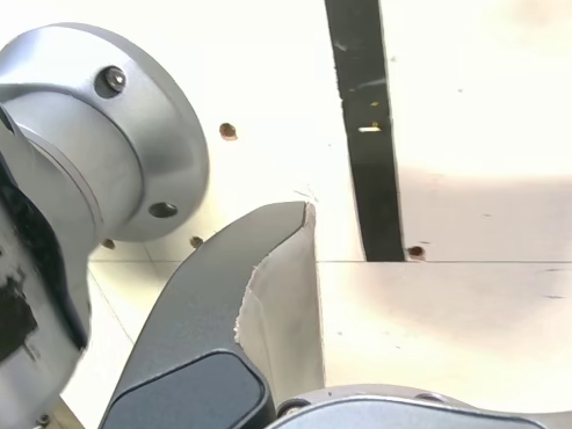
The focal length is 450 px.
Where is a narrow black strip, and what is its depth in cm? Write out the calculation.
Position in the image: (361, 109)
Opposite edges: (344, 117), (390, 112)
Size in pixels = √((390 - 344)² + (117 - 112)²) = 46 px
Real size ≈ 1.9 cm
Distance = focal length × real size / size in pixels = 450 × 1.9 / 46 = 18.6 cm
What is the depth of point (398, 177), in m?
0.196
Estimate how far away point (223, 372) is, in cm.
7.1
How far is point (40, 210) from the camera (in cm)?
14.4
